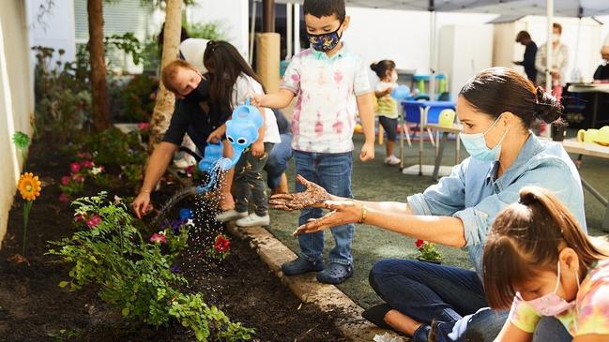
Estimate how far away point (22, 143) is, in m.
3.48
